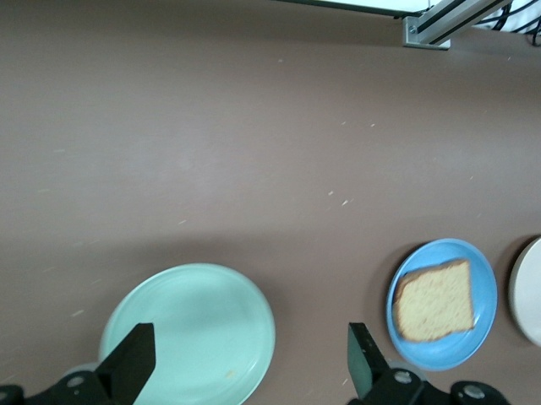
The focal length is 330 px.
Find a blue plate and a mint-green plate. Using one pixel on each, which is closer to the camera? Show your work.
Blue plate: pixel (444, 353), depth ≈ 50.6 cm
Mint-green plate: pixel (211, 316), depth ≈ 41.6 cm
Compare the depths: 41.6 < 50.6
Answer: mint-green plate
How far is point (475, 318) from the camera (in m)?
0.52
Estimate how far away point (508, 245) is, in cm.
55.5
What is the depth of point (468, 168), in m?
0.53
